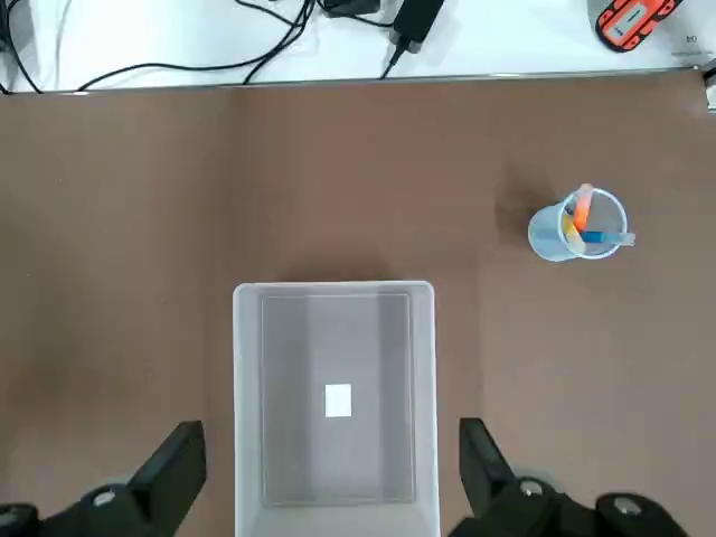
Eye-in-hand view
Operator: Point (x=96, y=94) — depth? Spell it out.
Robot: Sixty-two centimetres
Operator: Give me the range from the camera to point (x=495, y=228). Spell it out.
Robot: Sixty-three centimetres
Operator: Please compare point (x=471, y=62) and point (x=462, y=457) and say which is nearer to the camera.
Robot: Point (x=462, y=457)
